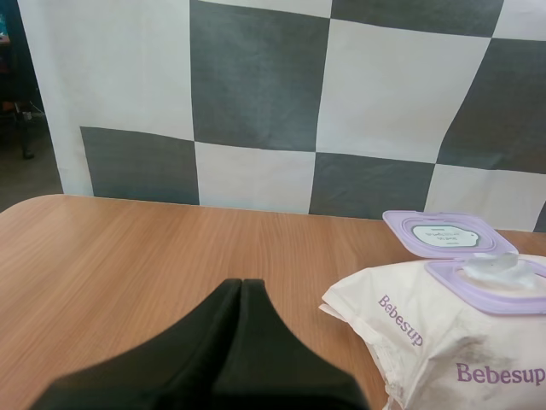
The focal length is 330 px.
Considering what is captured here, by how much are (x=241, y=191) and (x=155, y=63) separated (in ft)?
0.600

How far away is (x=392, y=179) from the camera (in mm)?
431

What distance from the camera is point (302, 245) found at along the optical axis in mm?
387

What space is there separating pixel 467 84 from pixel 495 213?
0.191 metres

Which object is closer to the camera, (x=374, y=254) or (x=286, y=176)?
(x=374, y=254)

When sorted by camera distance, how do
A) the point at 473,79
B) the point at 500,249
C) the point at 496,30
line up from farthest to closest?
the point at 473,79 → the point at 496,30 → the point at 500,249

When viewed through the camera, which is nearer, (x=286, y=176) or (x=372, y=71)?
(x=372, y=71)

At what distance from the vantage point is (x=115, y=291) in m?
0.303

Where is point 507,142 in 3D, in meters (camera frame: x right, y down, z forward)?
(0.269, -0.073, 0.388)

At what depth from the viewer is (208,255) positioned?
357mm

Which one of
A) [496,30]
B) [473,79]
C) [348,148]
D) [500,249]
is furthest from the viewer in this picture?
[348,148]

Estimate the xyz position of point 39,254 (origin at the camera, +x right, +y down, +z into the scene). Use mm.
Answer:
(-249, 52, 341)

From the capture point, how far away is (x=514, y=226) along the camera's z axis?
0.449 metres

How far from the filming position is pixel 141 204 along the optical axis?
1.453 ft

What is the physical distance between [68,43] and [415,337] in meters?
0.446

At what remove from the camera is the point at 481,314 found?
0.673 feet

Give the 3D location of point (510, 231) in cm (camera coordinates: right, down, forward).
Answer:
(31.5, 3.8, 44.7)

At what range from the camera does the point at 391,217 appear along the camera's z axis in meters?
0.303

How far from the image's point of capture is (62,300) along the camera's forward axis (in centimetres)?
28.9

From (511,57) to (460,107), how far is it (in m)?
0.062

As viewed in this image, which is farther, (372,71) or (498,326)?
(372,71)

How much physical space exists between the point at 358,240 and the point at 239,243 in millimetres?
144

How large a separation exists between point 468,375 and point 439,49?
29.7 cm
